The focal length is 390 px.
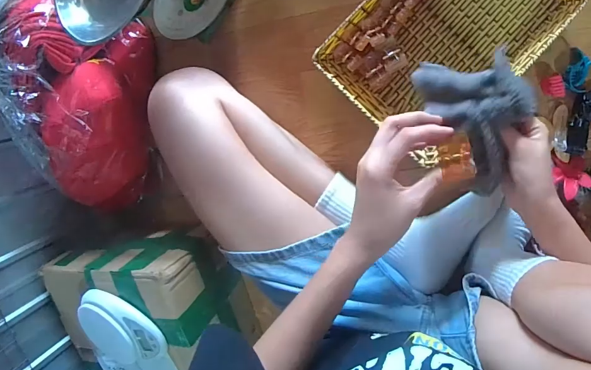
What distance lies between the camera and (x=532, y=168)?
0.325m

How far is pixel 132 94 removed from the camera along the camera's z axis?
1.832 ft

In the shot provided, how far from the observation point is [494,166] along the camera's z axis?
1.158 ft

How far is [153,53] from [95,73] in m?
0.121

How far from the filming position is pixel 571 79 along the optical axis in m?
0.395

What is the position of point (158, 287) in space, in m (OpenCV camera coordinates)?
(-0.178, 0.131, 0.456)

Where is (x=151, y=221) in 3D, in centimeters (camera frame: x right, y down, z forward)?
(-26.6, 7.3, 67.3)

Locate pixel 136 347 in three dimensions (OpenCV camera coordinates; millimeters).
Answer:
(-240, 235, 490)

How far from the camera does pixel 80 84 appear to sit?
482mm

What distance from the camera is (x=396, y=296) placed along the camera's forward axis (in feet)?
1.498

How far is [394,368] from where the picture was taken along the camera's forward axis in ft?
0.960

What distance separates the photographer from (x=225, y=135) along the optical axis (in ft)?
1.537

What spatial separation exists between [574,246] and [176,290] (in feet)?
1.537

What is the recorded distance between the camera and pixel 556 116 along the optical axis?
0.433 meters
